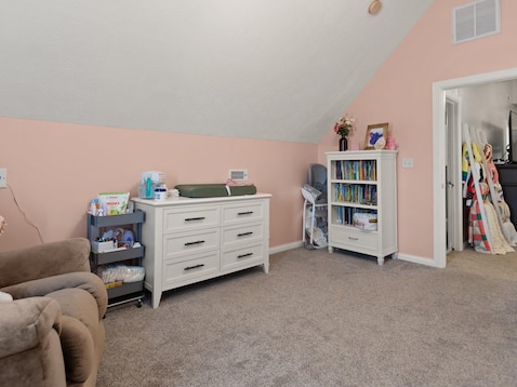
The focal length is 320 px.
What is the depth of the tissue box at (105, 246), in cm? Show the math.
Edge pixels: (92, 247), (115, 247)
Real size ≈ 17.7 cm
Size in the image = 115 - 92 = 23 px
Depth = focal length · real size / size in the image = 320 · 17.7 / 23 = 246.3 cm
